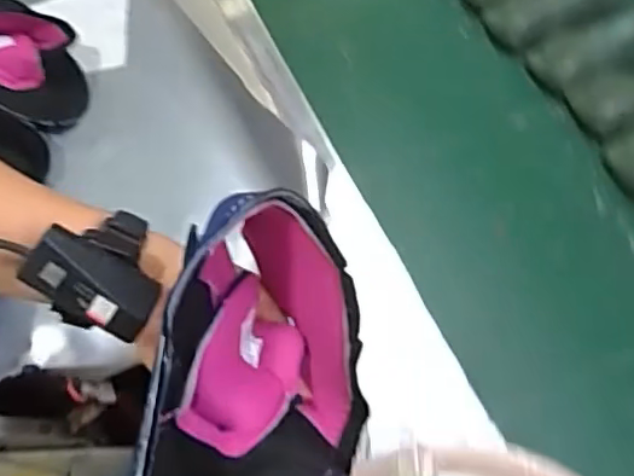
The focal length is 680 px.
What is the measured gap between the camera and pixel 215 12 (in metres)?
0.823

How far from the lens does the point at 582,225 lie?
0.794 meters

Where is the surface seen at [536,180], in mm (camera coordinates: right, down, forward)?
(275, -74, 827)

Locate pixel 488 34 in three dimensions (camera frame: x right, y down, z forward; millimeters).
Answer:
(244, -290, 913)

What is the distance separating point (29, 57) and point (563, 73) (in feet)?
2.234

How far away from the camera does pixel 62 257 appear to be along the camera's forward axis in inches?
14.19

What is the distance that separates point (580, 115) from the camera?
83.5 cm

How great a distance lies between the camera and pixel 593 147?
0.824 meters

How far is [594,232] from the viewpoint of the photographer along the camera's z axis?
78.7cm

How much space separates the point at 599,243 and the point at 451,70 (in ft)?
1.003

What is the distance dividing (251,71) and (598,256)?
1.505ft

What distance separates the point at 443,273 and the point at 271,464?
1.701ft

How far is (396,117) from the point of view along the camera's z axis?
35.59 inches

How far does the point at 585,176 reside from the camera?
2.654 feet

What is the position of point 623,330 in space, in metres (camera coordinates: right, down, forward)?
(0.332, 0.095, 0.737)

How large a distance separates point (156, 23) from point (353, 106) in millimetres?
321

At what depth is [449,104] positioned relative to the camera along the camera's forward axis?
893mm

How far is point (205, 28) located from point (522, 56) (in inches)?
16.79
